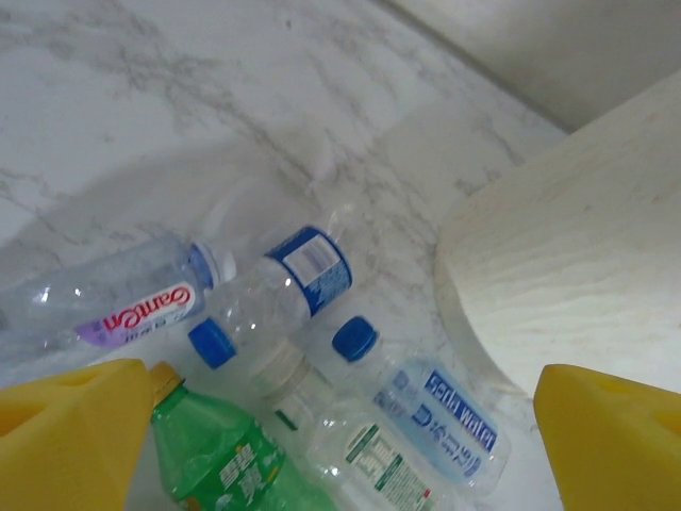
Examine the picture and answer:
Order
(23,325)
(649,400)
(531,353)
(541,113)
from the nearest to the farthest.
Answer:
(649,400) → (23,325) → (531,353) → (541,113)

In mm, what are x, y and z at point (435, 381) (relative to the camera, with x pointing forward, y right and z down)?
(305, 71, 94)

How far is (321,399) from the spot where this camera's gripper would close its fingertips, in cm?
19.3

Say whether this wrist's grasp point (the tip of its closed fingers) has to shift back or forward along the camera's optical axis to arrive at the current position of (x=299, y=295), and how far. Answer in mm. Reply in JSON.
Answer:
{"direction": "forward", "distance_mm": 179}

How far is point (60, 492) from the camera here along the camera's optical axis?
2.64 inches

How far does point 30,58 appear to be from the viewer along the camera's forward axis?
28.6 centimetres

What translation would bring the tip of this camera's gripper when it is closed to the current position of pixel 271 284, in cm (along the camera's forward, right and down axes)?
(17.4, -4.4, -1.0)

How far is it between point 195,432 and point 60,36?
292mm

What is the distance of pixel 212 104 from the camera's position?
0.339 m

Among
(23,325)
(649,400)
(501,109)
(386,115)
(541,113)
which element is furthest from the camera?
(541,113)

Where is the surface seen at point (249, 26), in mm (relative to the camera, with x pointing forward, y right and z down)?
(375, -81, -206)

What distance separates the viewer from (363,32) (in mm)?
439

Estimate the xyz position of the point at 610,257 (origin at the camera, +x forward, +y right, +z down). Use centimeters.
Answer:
(24.1, 15.9, 0.2)

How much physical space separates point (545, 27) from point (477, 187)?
0.689 feet

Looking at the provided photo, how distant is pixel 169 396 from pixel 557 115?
595mm

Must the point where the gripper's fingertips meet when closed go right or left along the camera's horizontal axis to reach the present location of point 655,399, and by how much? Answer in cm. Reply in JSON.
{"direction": "right", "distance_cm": 5.5}

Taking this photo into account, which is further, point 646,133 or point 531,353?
point 531,353

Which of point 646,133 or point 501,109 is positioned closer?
point 646,133

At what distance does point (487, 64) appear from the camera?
0.542 m

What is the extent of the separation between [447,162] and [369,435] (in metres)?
0.297

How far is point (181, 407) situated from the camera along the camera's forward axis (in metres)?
0.238

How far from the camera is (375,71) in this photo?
0.433m

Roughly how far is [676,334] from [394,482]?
18.4 cm

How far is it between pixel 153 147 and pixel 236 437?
213mm

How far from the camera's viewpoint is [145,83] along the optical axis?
0.318 meters

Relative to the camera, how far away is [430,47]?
1.586 feet

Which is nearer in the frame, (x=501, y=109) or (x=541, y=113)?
(x=501, y=109)
